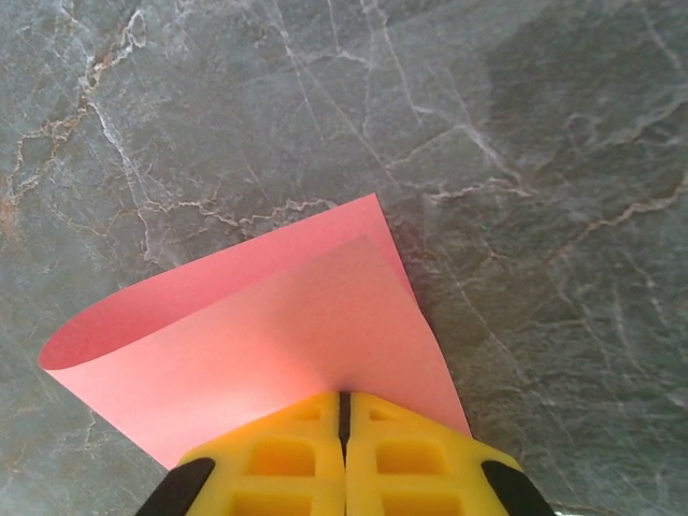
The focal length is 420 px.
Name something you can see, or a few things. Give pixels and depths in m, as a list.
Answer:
- sheet [269, 333]: 0.090 m

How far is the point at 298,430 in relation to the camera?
0.072 meters

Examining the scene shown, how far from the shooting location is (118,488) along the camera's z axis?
0.523 feet

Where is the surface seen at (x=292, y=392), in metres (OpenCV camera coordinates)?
(-0.012, 0.031, 0.095)

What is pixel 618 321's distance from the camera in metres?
0.064

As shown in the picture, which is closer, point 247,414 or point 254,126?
point 254,126

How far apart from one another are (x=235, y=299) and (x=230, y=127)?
35 millimetres

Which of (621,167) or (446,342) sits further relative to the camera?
(446,342)

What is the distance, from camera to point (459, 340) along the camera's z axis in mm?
77

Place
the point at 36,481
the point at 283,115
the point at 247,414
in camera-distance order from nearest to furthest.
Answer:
1. the point at 283,115
2. the point at 247,414
3. the point at 36,481

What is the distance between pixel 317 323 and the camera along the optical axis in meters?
0.085

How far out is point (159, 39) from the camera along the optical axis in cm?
8.4

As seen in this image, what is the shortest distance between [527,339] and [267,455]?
4.8 cm

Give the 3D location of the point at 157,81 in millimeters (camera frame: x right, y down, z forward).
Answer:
(-40, -37, 88)

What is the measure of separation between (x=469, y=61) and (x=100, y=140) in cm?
8.8

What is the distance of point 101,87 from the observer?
0.095 metres

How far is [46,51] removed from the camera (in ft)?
0.326
